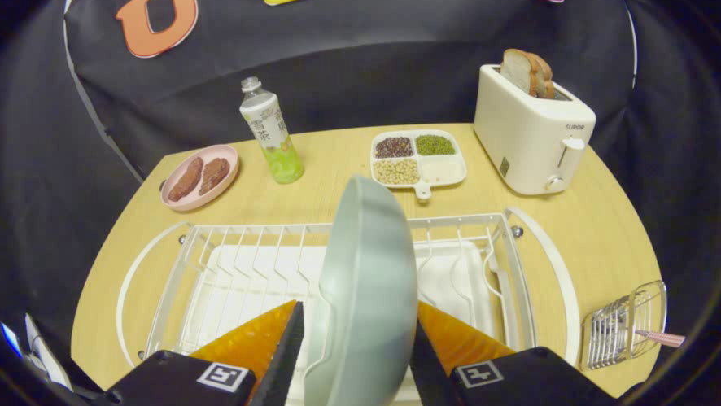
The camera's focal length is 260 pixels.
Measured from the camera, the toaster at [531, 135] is 0.294 m away.
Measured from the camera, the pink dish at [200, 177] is 0.516 m away.
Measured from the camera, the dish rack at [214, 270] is 0.333 m away.
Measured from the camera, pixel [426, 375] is 0.082 m away.
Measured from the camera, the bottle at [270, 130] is 0.389 m away.
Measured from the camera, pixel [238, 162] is 0.516 m away.
